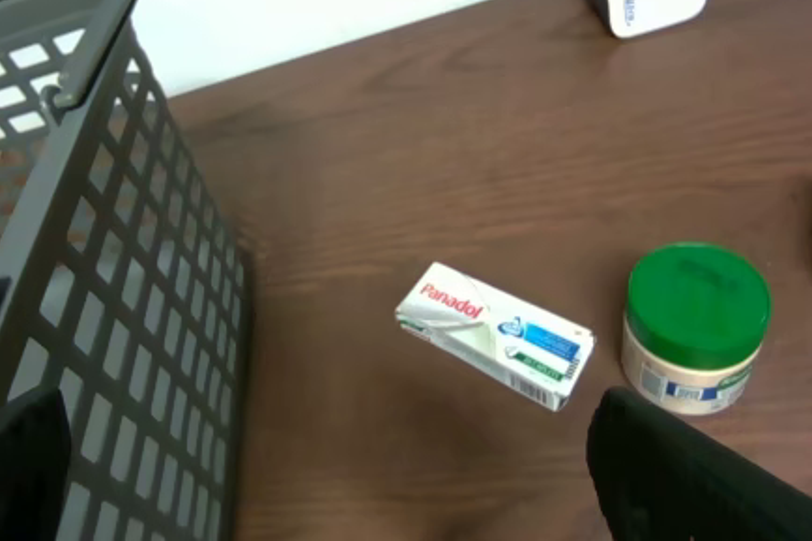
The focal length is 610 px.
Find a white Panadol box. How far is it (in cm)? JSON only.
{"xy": [502, 334], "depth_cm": 38.8}
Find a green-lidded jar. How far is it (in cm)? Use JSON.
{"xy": [696, 307], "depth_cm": 30.6}
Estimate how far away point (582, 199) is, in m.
0.475
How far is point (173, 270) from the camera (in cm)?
34.1
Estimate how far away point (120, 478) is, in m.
0.262
